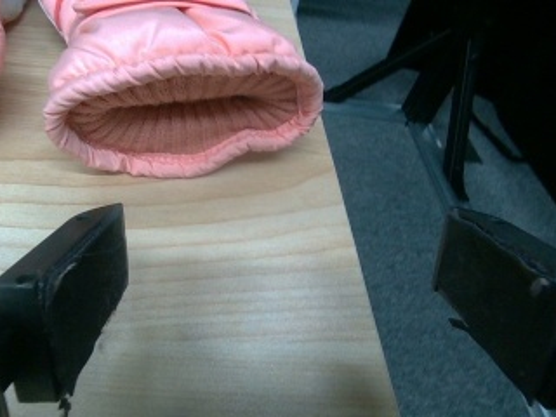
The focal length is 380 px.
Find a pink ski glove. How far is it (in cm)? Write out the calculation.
Position in the image: (185, 89)
Opposite edges: (49, 88), (322, 88)
Size in the image = 322 - 49 = 273 px
True size ≈ 9.4 cm
Distance from the camera = focal length * true size / size in the image = 380 * 9.4 / 273 = 13.1 cm
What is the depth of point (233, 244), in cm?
13.7
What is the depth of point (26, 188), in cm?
13.9
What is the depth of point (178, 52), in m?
0.117
